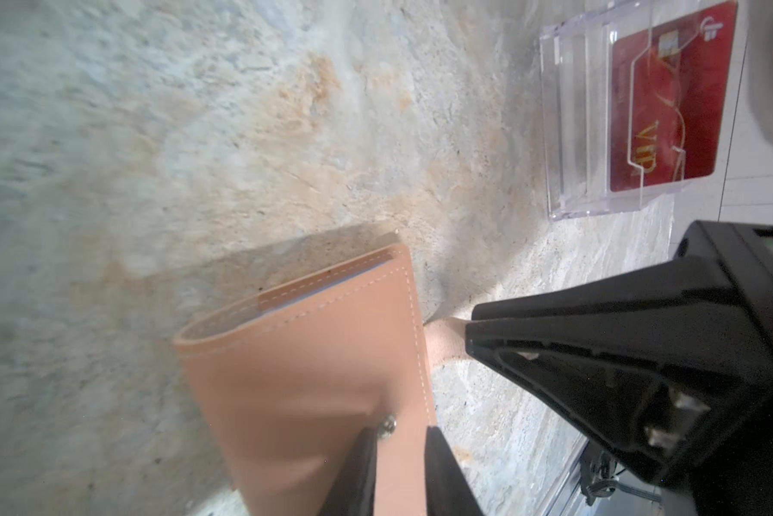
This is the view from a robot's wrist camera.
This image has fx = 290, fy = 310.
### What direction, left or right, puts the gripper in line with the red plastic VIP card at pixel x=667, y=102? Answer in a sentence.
To grasp the red plastic VIP card at pixel x=667, y=102, the jaws have to slide right.

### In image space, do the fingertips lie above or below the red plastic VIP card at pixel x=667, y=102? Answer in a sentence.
The fingertips appear below the red plastic VIP card at pixel x=667, y=102 in the frame.

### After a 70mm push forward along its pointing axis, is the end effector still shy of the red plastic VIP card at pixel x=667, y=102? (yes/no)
Yes.

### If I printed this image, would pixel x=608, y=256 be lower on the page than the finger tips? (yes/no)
No.

